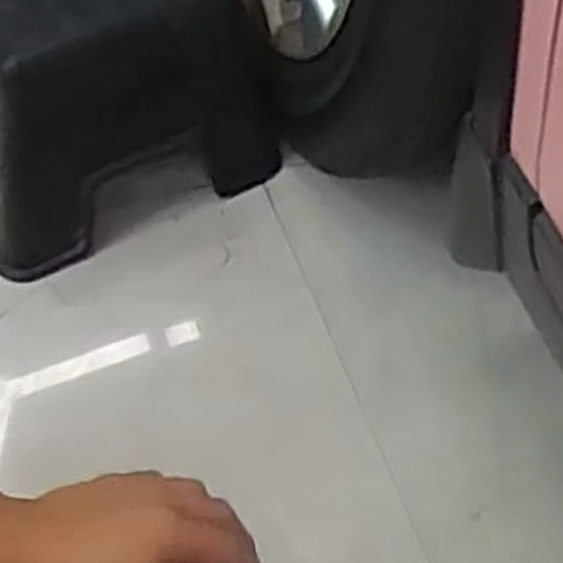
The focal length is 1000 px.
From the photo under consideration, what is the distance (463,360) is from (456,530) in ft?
0.536

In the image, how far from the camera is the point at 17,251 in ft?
3.398

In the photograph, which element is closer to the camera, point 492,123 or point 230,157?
point 492,123

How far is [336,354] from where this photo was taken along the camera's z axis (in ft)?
3.325

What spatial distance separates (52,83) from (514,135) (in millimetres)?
458

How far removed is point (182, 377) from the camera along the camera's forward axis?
1.002 meters

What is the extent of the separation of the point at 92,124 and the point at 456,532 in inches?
20.25

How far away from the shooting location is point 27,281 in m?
1.041

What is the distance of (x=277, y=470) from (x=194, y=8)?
0.448 metres

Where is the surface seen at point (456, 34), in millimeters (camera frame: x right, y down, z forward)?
(125, -176, 722)

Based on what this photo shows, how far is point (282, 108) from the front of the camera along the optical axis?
0.993 m

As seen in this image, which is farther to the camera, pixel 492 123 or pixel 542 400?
pixel 542 400

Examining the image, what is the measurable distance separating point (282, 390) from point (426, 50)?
383 millimetres

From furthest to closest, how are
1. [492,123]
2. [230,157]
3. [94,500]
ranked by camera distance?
[230,157], [492,123], [94,500]

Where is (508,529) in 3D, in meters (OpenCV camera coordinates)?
(0.212, 0.232, 0.942)

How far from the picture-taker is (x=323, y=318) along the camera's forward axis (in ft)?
3.350

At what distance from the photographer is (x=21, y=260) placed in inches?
40.90

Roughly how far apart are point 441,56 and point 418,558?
455 millimetres

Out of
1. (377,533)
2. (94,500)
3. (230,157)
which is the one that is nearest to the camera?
(94,500)

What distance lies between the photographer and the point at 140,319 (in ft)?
3.359

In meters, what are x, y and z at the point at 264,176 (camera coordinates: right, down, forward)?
(-0.019, -0.114, 1.082)

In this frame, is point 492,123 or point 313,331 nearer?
point 492,123

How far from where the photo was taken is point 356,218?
1025 millimetres
